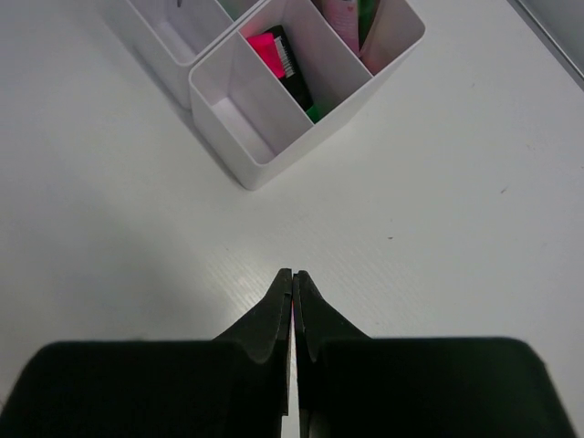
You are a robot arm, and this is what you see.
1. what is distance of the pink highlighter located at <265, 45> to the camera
27.3 cm
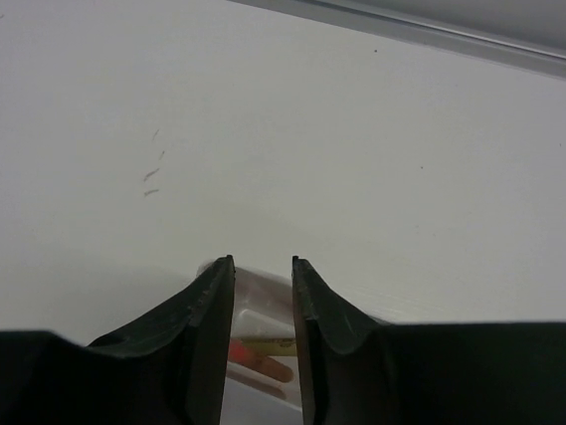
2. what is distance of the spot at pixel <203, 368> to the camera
8.7 cm
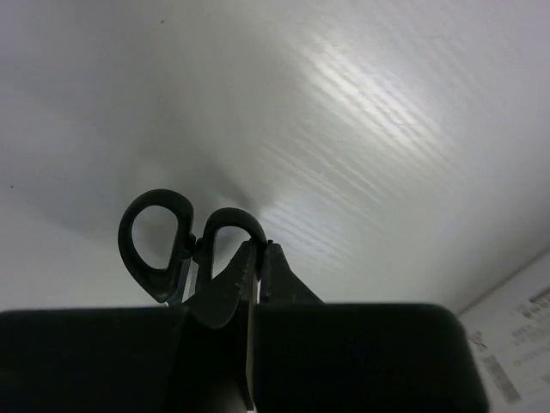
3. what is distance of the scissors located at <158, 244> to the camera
16.8 cm
